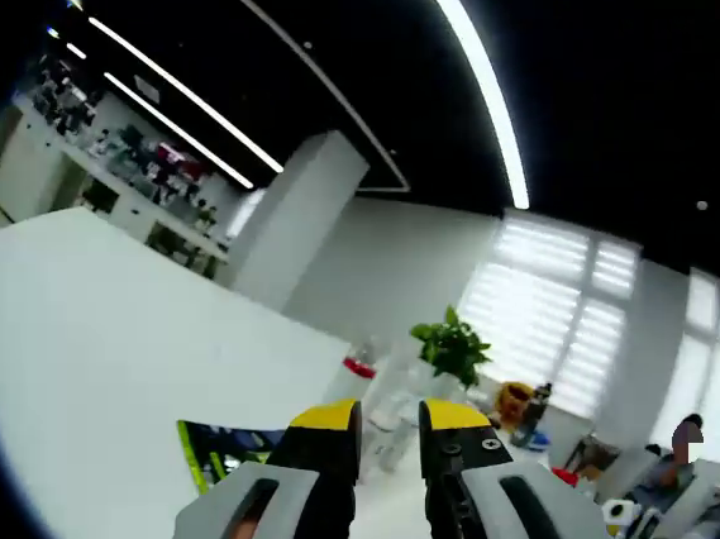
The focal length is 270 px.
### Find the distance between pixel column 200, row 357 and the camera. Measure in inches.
approx. 13.5 in

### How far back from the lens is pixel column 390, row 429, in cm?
approx. 25.6 cm

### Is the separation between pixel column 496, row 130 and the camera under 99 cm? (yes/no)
no

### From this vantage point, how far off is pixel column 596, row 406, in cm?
approx. 137.6 cm

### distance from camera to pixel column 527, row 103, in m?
approx. 1.517 m

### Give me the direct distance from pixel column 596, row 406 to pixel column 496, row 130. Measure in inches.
approx. 96.4 in

